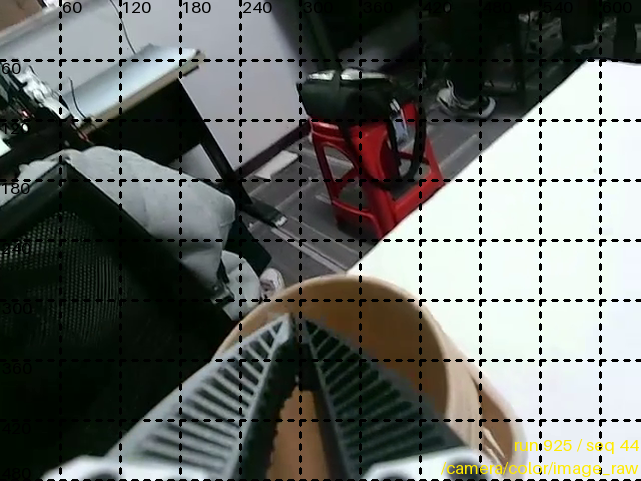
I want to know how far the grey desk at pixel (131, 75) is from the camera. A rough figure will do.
By my estimate, the grey desk at pixel (131, 75) is 5 feet from the camera.
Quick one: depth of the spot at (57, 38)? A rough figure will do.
Measured from the camera, the spot at (57, 38) is 5 feet away.
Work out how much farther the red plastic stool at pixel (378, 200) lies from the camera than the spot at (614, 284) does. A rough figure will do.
Depth-wise, the red plastic stool at pixel (378, 200) exceeds the spot at (614, 284) by 3 feet.
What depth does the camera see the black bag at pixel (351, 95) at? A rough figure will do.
The scene depth at the black bag at pixel (351, 95) is 4 feet.
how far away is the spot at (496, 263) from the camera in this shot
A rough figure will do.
The image puts the spot at (496, 263) at a depth of 1 foot.
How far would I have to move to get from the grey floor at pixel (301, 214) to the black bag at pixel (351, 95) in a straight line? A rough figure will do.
Between the grey floor at pixel (301, 214) and the black bag at pixel (351, 95), the distance is 2 feet.
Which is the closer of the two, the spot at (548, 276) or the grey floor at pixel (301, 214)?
The nearer to the camera, of the spot at (548, 276) and the grey floor at pixel (301, 214), is the spot at (548, 276).
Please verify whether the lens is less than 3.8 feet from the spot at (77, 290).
Yes.
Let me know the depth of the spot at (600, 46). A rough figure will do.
Relative to the camera, the spot at (600, 46) sits at a depth of 5 feet.
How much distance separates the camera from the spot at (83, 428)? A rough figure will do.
The spot at (83, 428) sits 2 feet from the camera.
